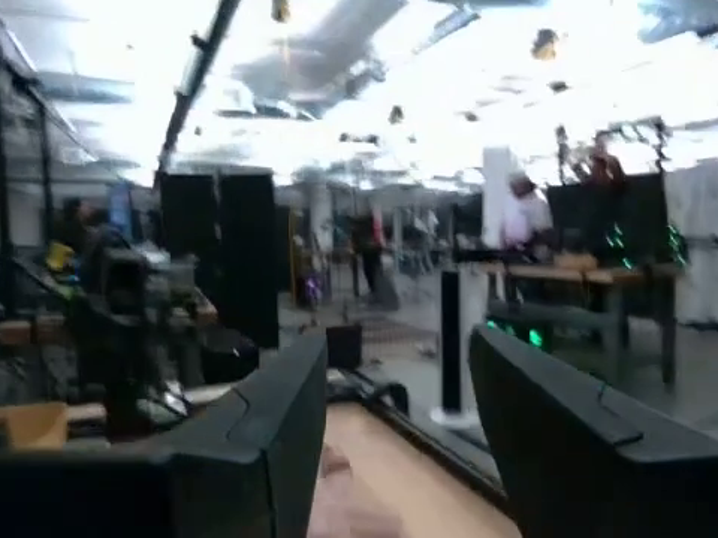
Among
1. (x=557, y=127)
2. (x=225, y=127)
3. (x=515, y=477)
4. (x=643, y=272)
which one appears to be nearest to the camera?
(x=515, y=477)

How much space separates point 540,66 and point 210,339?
3479mm

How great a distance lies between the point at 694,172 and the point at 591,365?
266.5cm

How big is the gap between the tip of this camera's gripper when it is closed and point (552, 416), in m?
0.043

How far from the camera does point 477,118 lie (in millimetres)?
5152

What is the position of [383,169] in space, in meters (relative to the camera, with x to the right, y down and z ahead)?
(0.278, -1.131, 5.544)

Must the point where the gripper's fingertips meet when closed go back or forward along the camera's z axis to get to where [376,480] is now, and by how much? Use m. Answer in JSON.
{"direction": "forward", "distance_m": 0.453}

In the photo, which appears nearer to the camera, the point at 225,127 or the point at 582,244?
the point at 582,244

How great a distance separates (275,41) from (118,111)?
6.083 ft

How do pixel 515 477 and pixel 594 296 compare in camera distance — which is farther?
pixel 594 296

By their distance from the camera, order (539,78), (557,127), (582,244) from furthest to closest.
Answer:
1. (557,127)
2. (539,78)
3. (582,244)

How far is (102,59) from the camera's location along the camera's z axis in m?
4.304

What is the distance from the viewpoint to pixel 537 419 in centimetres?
7.5

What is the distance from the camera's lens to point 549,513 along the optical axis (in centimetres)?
7.3

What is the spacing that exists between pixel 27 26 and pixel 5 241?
3.015 metres

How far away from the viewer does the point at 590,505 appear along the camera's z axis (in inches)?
2.45

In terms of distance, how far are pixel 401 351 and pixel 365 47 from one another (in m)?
2.751

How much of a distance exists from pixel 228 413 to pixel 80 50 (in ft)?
16.871

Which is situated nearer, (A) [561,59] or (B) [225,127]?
(A) [561,59]

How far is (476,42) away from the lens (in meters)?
3.850

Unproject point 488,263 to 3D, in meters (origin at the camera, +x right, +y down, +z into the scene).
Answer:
(1.067, -0.044, 4.045)

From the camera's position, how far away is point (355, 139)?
5.495 m

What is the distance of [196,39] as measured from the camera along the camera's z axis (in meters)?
3.639

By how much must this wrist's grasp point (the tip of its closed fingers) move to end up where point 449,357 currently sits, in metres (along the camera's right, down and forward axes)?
(0.543, 0.525, 2.879)

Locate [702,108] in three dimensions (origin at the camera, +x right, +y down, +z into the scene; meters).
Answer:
(3.130, -1.467, 4.454)

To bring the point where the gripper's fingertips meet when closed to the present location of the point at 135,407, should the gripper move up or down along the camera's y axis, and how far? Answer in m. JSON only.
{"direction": "down", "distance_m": 0.186}

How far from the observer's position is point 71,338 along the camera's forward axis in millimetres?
531
